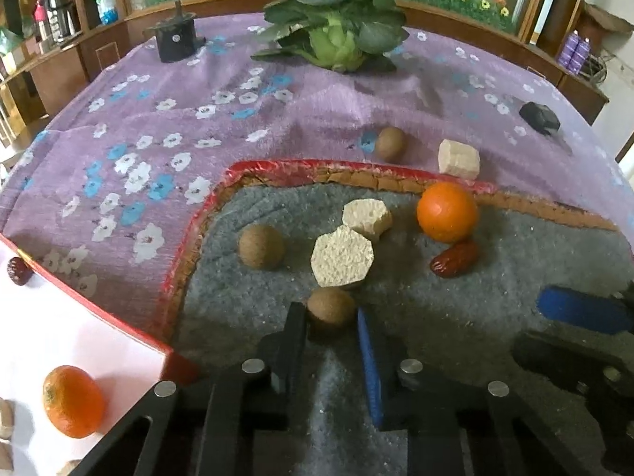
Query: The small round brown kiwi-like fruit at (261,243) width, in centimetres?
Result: About 2.2 centimetres.
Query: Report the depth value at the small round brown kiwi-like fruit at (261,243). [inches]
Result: About 5.2 inches.
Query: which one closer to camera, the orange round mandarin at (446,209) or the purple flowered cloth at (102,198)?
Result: The orange round mandarin.
